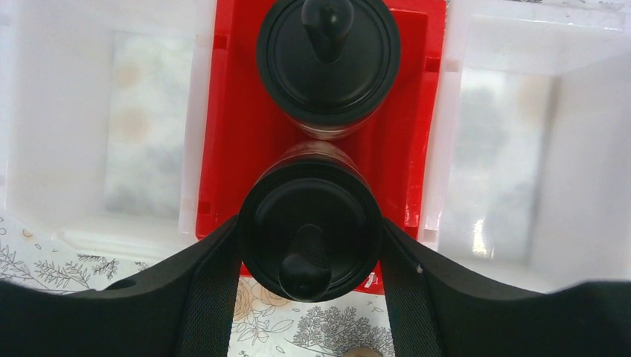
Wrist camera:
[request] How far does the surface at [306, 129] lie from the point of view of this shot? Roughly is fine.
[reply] About 16 cm
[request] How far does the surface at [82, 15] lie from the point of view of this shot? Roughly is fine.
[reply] About 21 cm
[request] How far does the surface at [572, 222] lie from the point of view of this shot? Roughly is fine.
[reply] About 21 cm
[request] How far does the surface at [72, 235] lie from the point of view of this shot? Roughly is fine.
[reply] About 22 cm
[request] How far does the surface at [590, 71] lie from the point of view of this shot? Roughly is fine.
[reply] About 21 cm
